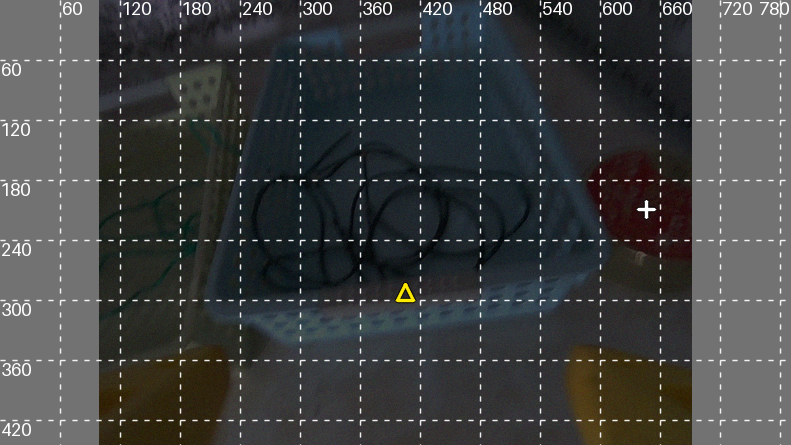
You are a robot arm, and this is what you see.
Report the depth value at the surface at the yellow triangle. 174 mm
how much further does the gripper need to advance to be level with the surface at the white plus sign 143 mm
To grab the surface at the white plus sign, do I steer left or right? right
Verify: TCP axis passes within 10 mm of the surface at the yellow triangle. no
